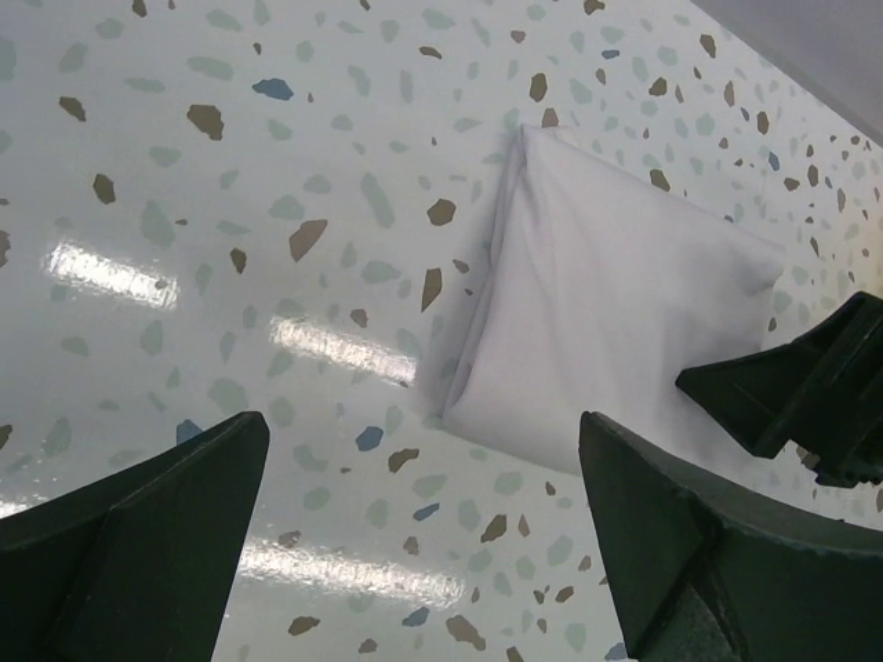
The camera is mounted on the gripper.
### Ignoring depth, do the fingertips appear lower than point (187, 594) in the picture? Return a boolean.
false

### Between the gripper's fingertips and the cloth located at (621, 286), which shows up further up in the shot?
the cloth located at (621, 286)

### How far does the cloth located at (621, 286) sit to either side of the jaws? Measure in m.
right 0.124m

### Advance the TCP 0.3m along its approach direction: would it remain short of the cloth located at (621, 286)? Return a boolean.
false

